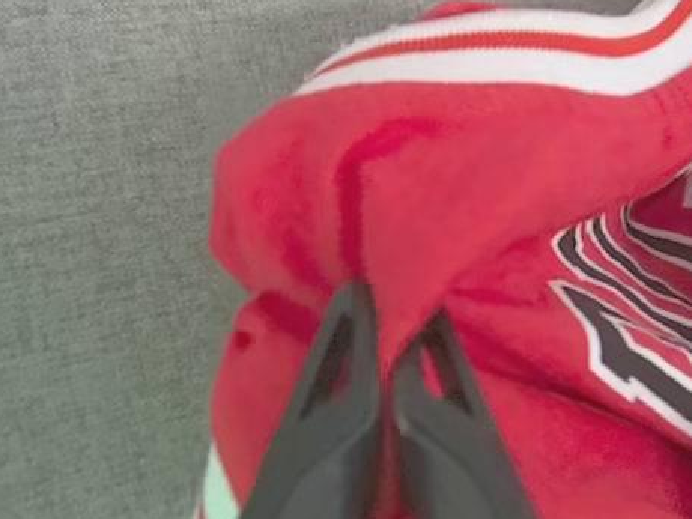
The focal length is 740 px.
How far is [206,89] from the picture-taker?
0.163 m

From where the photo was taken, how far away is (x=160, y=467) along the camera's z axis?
0.157m

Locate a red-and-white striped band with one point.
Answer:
[581,41]

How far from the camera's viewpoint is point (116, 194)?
0.515 ft

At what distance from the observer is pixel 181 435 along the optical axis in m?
0.158

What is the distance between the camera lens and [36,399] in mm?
151

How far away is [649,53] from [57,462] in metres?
0.148

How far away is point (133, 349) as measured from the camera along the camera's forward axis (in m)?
0.156

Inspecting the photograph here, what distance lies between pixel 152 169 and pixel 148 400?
0.048 m

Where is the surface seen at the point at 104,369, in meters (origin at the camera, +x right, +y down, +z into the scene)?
(-0.048, 0.022, 0.155)

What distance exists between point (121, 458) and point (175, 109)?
0.238ft

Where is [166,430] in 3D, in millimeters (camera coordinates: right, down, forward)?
(-36, 34, 157)

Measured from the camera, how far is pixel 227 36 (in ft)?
0.543

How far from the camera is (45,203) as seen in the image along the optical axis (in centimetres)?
15.3
